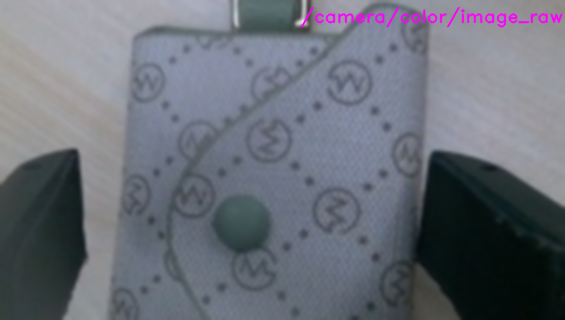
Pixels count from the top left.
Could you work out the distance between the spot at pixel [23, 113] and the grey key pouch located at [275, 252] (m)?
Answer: Just about 0.083 m.
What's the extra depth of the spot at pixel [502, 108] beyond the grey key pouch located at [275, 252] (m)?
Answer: The spot at pixel [502, 108] sits 0.026 m further back.
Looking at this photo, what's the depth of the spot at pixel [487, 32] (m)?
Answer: Its depth is about 0.128 m.
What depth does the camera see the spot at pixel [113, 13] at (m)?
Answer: Somewhere near 0.135 m.
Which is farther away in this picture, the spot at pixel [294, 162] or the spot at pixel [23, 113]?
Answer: The spot at pixel [23, 113], by depth.
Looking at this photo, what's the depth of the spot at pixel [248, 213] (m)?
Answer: About 0.099 m.
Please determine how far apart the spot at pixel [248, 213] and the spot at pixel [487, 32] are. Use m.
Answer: They're about 0.071 m apart.
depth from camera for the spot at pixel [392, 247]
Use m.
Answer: It's about 0.104 m away.
